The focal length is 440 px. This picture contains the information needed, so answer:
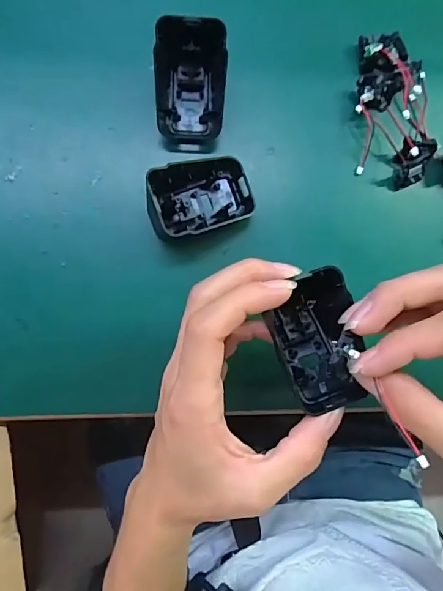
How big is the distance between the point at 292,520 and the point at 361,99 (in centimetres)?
33.1

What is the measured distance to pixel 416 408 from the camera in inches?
7.81

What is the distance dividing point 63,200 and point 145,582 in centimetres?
23.7

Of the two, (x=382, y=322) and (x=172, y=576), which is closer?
(x=382, y=322)

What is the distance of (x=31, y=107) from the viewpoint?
0.968 feet

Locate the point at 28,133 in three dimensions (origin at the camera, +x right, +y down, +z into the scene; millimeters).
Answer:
(-130, -109, 295)

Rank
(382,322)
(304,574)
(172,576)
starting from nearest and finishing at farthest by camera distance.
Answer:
(382,322)
(172,576)
(304,574)

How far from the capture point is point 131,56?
12.21 inches

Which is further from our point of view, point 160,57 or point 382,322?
point 160,57

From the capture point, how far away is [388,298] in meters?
0.20

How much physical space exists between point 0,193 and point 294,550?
0.33 metres

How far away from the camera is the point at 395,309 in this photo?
19.8cm

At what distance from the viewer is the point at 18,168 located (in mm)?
294

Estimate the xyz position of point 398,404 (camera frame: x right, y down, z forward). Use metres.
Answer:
(0.081, 0.050, 0.200)

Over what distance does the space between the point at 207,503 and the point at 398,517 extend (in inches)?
10.67

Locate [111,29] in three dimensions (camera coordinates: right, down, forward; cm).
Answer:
(-7.7, -18.7, 30.9)

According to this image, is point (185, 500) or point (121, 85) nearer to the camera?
point (185, 500)

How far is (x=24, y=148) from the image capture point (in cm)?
29.5

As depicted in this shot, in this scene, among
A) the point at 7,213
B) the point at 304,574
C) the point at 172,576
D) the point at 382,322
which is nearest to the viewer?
the point at 382,322

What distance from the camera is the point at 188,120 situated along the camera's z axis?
0.30 m

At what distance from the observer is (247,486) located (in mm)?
209

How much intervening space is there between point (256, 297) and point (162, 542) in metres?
0.14

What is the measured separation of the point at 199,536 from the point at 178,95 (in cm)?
35.4
